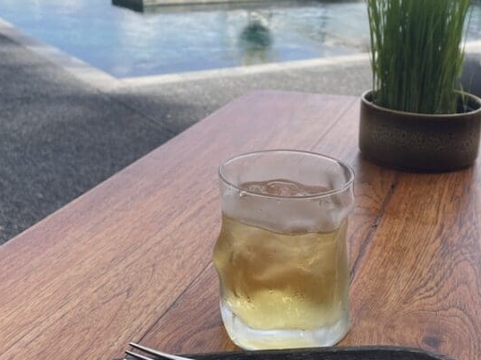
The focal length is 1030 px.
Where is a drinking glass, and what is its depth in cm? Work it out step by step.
Pixel: (284, 248)
Opposite edges: (284, 149), (284, 347)
Apparent size = 347 - 149 = 198 px
Real size: about 11.3 cm
Distance = focal length * real size / apparent size = 1030 * 11.3 / 198 = 58.8 cm
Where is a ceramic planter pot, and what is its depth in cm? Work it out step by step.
Pixel: (421, 136)
Opposite edges: (359, 136), (480, 135)
Apparent size = sqrt((480 - 359)^2 + (136 - 135)^2) = 121 px
Real size: about 10.5 cm
Distance = focal length * real size / apparent size = 1030 * 10.5 / 121 = 89.4 cm
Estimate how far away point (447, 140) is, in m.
0.880
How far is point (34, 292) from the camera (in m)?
0.649
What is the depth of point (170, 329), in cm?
61.0
